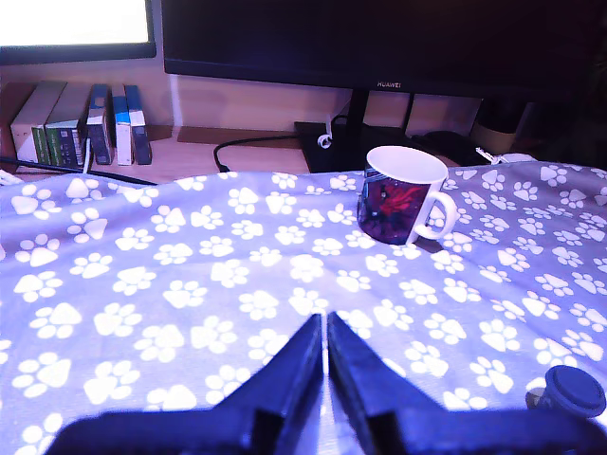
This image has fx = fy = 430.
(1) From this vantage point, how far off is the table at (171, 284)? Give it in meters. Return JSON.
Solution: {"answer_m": 0.357}
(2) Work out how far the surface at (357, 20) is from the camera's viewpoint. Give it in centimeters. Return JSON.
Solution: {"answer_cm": 49.1}
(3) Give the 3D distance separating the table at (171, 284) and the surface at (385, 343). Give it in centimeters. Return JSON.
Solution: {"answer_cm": 18.2}
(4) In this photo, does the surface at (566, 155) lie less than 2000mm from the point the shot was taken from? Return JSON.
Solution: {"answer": true}
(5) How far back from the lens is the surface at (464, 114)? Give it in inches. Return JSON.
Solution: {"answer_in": 29.1}
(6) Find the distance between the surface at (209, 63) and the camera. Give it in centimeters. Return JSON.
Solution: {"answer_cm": 48.9}
